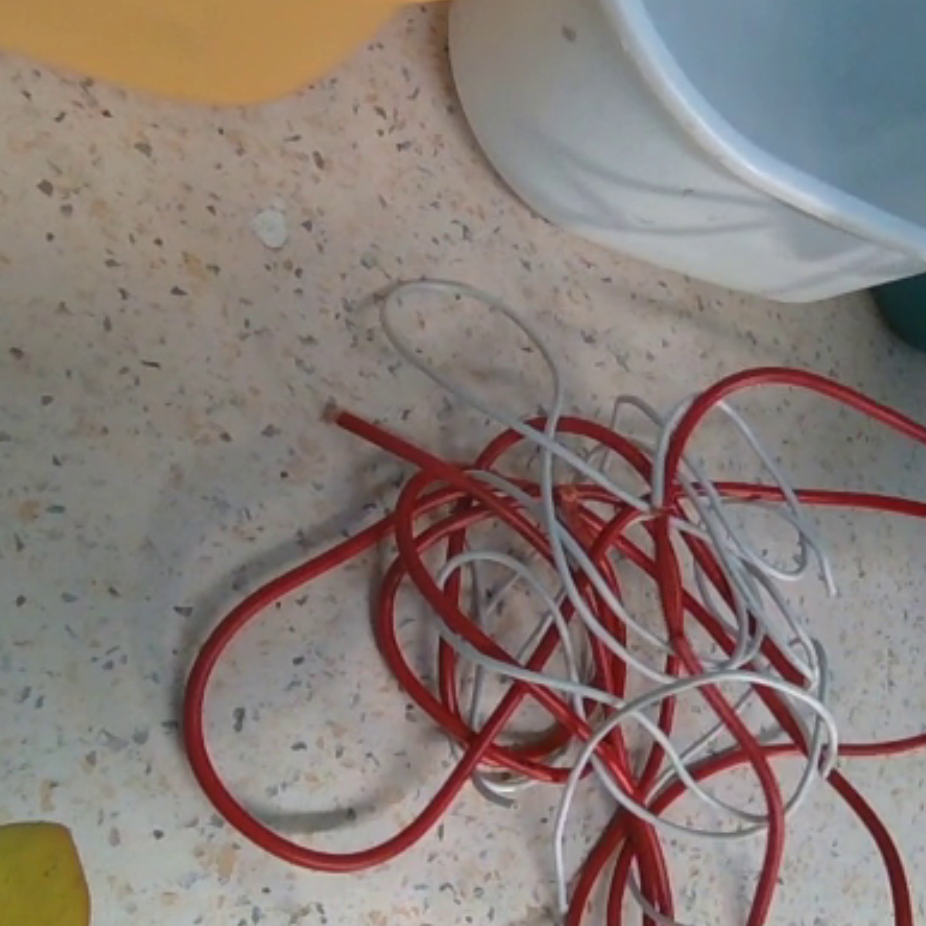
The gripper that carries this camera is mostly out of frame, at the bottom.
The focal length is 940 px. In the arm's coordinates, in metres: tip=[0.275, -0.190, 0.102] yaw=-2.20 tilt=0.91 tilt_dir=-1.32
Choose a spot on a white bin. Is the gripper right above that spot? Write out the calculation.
White bin: pixel (713, 70)
Spot straight below the gripper: (221, 806)
Error right in the picture ≈ 0.125 m
Error up in the picture ≈ 0.195 m
Picture right, in the arm's axes = (cos(yaw), sin(yaw)) = (cos(-2.20), sin(-2.20)) = (-0.589, -0.808)
Picture up, in the arm's axes = (-sin(yaw), cos(yaw)) = (0.808, -0.589)
Move = error right × picture right + error up × picture up = 0.125 × (-0.589, -0.808) + 0.195 × (0.808, -0.589) = (0.084, -0.216) m
New position = tip + move = (0.275, -0.190) + (0.084, -0.216) = (0.359, -0.406) m
Length of the move = √(0.084² + (-0.216)²) = 0.232 m
Lined up (within 0.02 m)? 0.232 ≥ 0.02, so no
